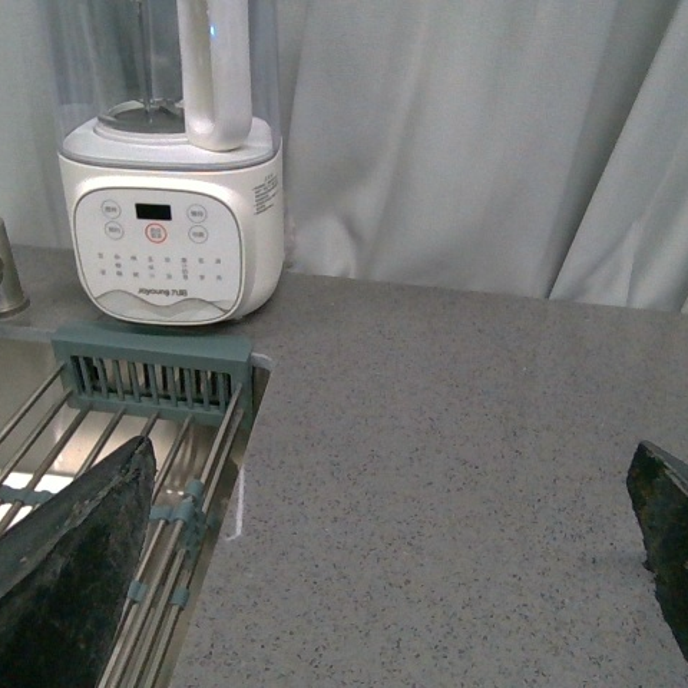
In the photo, the white blender near (x=172, y=237) is found to the left of the gripper.
